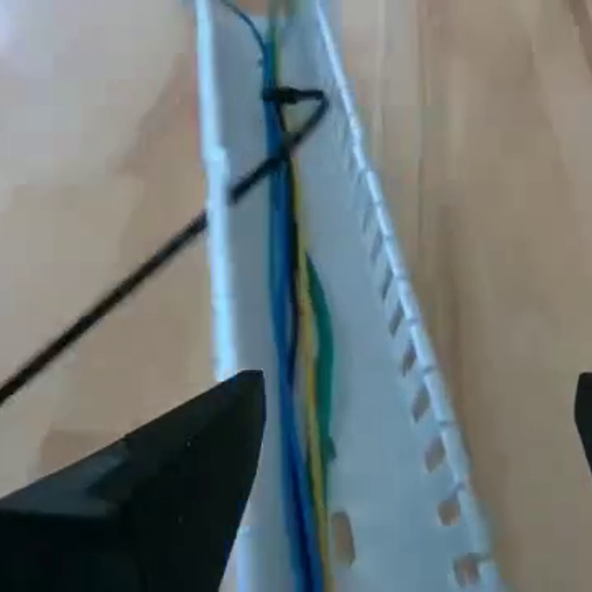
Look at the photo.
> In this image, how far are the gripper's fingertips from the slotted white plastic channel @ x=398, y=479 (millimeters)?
74 millimeters.
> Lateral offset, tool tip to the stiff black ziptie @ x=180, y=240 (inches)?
Left by 3.4 inches.
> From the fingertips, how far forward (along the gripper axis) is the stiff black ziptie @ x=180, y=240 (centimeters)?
11.0 centimeters.
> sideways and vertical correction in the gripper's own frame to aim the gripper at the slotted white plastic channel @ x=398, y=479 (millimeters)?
Left by 2 millimeters, then down by 58 millimeters.
